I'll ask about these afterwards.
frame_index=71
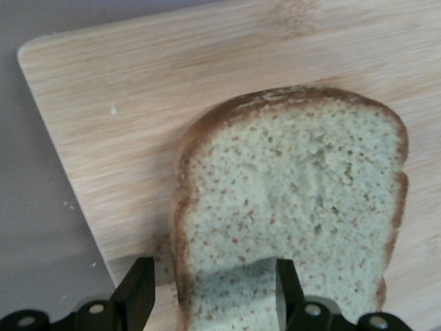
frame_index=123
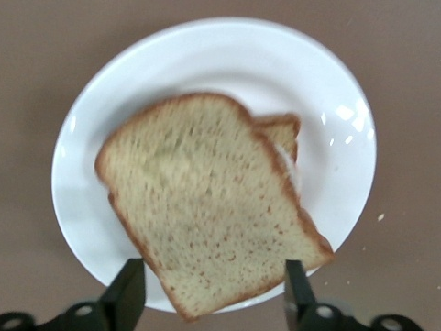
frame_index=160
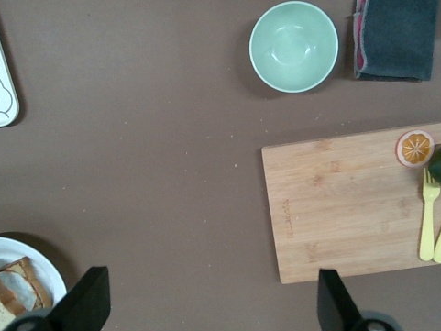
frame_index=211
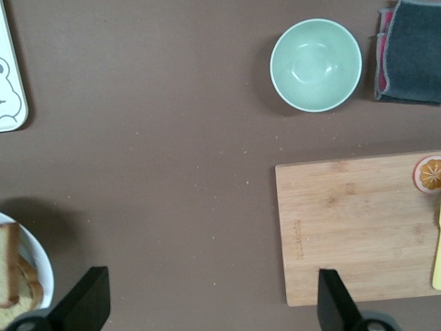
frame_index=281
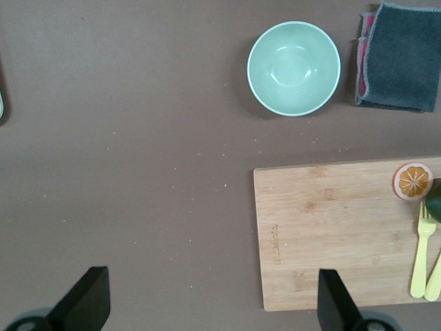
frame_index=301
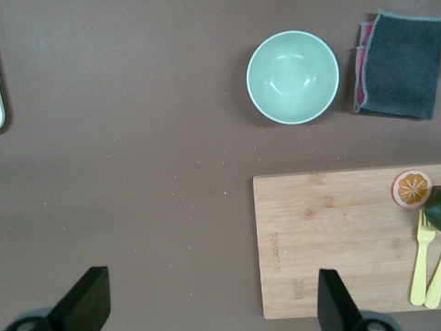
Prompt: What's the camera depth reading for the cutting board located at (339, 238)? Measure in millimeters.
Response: ~535 millimeters

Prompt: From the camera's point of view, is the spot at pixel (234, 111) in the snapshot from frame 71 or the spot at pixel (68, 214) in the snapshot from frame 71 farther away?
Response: the spot at pixel (68, 214) in the snapshot from frame 71

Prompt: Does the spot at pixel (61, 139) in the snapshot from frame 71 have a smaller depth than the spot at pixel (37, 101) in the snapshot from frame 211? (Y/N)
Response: Y

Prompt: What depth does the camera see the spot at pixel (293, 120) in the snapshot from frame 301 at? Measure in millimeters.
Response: ~470 millimeters

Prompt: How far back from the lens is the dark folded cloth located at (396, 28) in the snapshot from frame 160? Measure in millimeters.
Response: ~477 millimeters

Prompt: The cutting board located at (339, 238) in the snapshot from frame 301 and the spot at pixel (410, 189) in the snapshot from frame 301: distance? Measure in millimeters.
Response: ~126 millimeters

